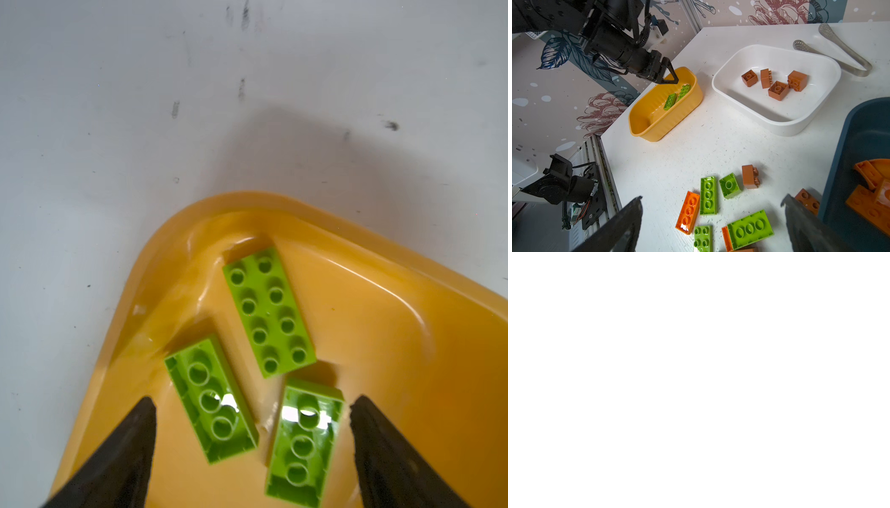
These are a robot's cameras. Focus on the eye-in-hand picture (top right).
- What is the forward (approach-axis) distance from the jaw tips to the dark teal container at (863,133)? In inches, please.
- Around 5.2 inches
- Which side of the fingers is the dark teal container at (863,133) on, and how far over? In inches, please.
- Right 9.5 inches
